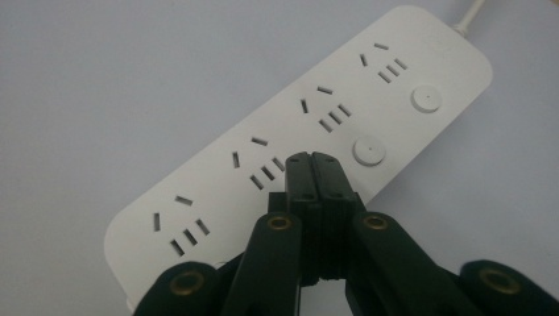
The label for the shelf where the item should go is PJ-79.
Question: Which one is closer up, the surface at (315, 100) or the surface at (125, 291)?
Answer: the surface at (125, 291)

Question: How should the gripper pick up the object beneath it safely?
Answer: Grip it across its narrow sides, keeping the fingertips out of the slots and not pulling on the cord.

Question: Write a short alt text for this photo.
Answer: Dark gripper over a white power strip

Question: How far is the surface at (20, 38) to the round button at pixel (369, 150)?
Answer: 227 millimetres

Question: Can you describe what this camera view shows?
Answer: A white power strip with several sets of sockets lies diagonally on a plain, pale grey-blue surface. Its cord leaves from the top right end, and there are round buttons along one side. A dark gripper reaches in from the bottom with its fingertips together, covering part of the strip.

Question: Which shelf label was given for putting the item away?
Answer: The item should go on the shelf labelled PJ-79.

